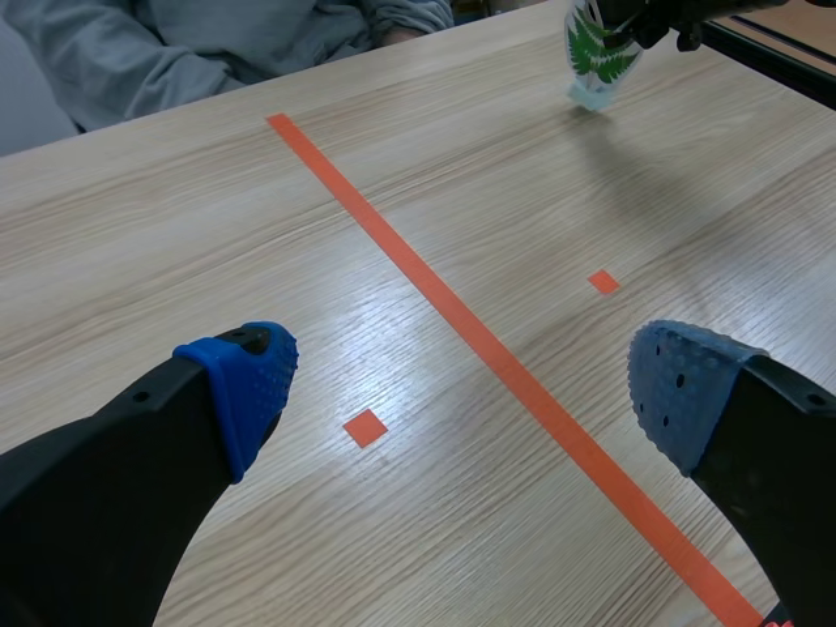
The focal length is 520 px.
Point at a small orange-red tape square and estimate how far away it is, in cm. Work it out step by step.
Location: (367, 426)
Endpoints: (351, 438), (378, 418)
Apparent size = sqrt((378 - 351)**2 + (438 - 418)**2) = 34 px
Real size ~ 2.0 cm
Depth = focal length * real size / apparent size = 520 * 2.0 / 34 = 30.6 cm
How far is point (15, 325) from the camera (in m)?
0.343
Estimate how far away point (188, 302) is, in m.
0.361
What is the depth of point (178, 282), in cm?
37.1
